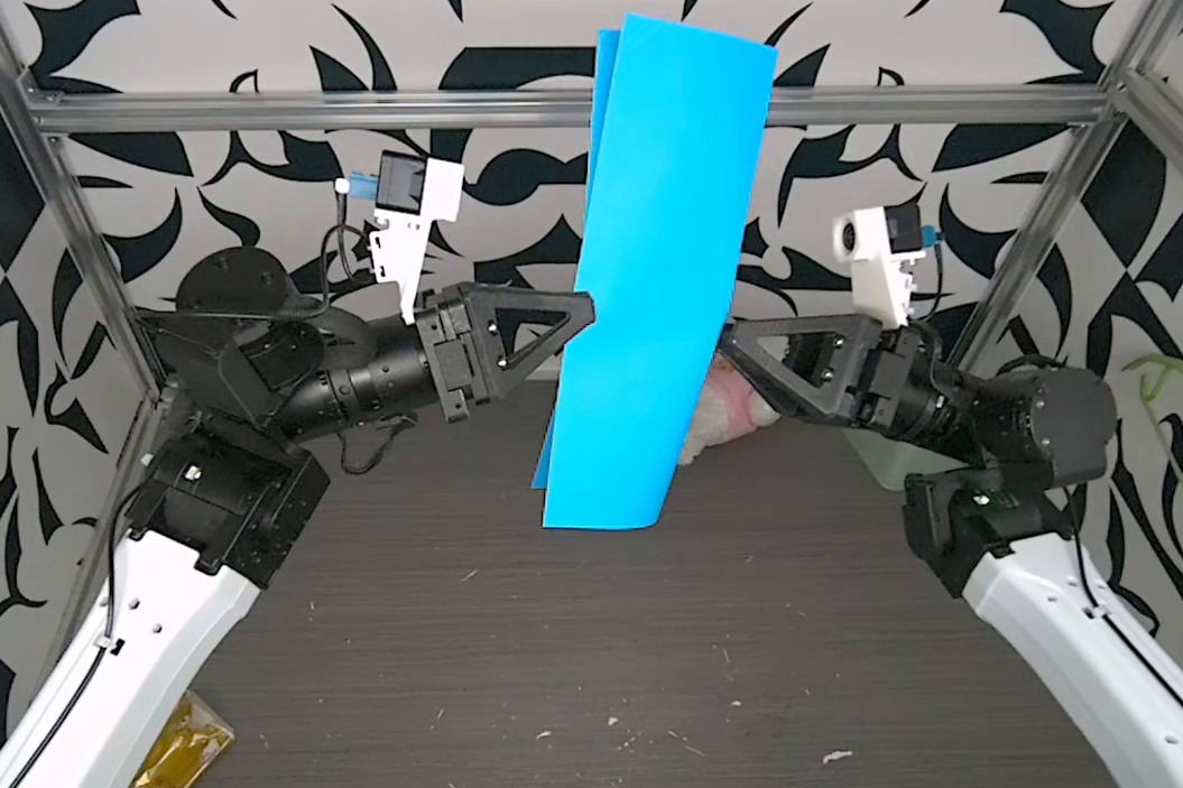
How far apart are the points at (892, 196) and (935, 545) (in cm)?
63.8
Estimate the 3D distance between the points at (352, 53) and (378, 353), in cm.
58.1
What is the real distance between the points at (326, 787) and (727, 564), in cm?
51.9
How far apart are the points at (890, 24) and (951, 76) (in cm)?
10.6
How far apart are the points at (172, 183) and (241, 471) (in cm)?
71.1
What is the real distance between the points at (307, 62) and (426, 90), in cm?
12.9
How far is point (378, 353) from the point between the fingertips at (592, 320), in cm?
12.9
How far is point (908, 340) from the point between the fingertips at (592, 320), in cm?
18.9
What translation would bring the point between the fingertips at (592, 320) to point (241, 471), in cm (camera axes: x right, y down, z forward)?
-19.2, 9.0, -5.2
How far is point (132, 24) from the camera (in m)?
0.876
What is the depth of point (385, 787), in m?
0.867
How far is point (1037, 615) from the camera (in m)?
0.508
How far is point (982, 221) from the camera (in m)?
1.074
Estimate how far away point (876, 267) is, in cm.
53.8
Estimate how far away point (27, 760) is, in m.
0.399
